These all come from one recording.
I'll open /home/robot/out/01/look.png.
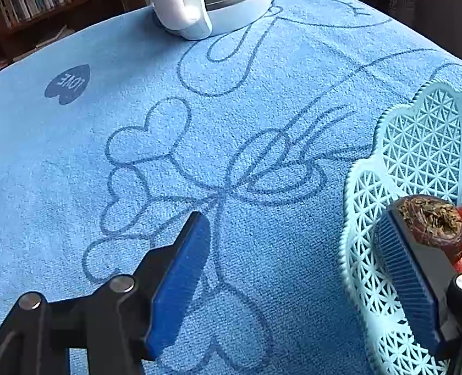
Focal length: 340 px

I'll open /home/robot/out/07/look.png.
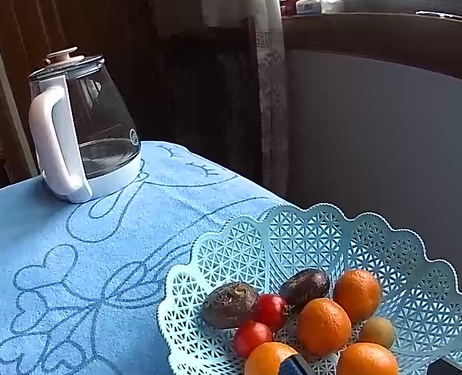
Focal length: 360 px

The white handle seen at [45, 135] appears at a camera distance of 36.0 centimeters.
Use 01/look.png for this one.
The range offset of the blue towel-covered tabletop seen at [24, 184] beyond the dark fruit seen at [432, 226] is 13.5 centimeters.
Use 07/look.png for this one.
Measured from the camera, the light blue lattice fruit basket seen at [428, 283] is 24.0 centimeters away.
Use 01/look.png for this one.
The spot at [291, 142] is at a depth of 22.2 centimeters.
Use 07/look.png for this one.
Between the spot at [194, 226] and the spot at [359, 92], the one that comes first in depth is the spot at [194, 226].
